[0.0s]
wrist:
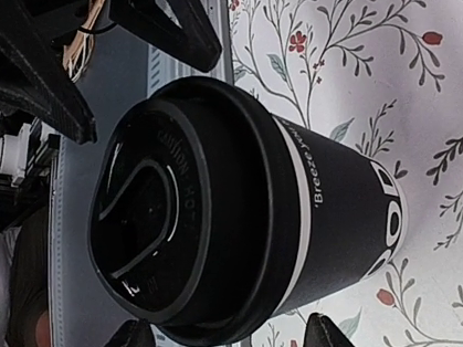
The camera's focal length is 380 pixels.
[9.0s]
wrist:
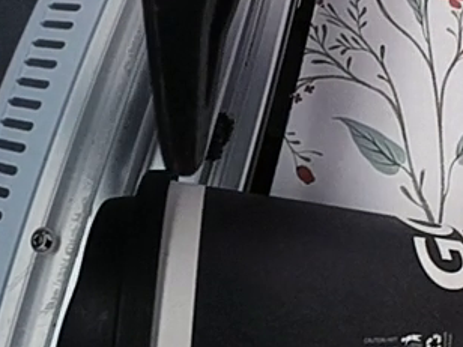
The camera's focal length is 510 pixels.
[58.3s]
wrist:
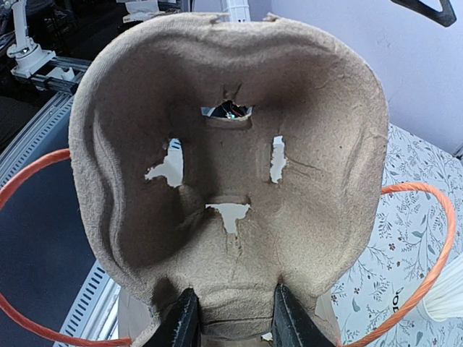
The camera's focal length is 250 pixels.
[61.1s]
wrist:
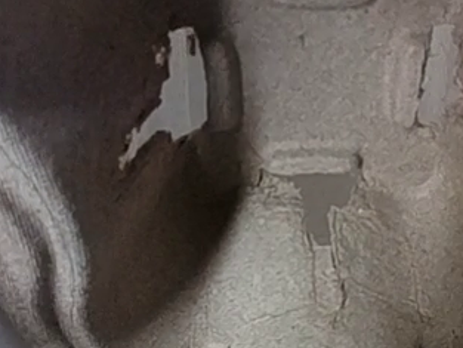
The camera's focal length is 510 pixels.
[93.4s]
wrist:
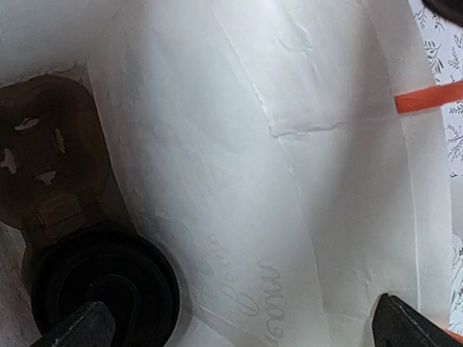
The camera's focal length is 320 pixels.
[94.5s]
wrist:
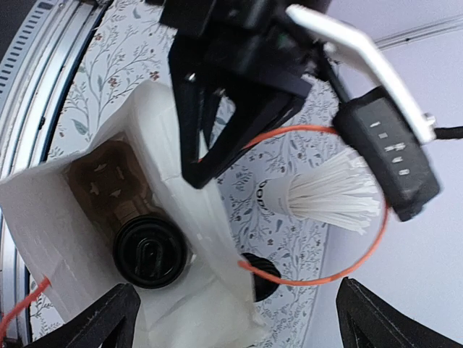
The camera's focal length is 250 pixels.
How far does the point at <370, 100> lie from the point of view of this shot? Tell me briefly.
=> Somewhere near 77 mm.
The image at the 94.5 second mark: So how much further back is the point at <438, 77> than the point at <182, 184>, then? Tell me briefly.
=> Estimated 333 mm.
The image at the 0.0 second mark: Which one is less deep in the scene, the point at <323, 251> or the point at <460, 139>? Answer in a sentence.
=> That's the point at <323, 251>.
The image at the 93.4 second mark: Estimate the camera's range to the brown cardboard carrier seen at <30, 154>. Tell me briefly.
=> Approximately 209 mm.
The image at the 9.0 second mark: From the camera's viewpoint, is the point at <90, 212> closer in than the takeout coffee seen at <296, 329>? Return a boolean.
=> false
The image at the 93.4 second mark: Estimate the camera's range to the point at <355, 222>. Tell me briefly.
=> Around 92 mm.
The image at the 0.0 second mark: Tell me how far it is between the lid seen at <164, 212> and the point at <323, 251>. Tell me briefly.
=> Best guess: 48 mm.
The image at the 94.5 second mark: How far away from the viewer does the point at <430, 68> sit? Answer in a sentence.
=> Its depth is about 515 mm.
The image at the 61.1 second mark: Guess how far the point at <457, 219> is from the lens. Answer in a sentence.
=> I'd say 90 mm.
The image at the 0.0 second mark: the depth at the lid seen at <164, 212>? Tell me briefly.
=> Depth: 106 mm.
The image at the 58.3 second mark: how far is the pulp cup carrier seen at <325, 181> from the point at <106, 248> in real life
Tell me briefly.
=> Looks like 82 mm.
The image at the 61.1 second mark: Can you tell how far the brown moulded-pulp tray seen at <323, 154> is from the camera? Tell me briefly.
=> Maybe 97 mm.
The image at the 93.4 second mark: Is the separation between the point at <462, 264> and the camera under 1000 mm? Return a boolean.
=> true
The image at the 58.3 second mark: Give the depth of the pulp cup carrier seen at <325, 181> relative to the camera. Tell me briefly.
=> Maybe 87 mm.
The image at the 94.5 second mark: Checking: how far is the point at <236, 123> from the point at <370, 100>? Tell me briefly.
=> About 59 mm, straight-line.
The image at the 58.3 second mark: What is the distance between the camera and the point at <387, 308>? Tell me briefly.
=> Roughly 348 mm.
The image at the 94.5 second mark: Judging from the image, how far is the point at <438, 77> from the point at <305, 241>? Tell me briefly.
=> Around 609 mm.
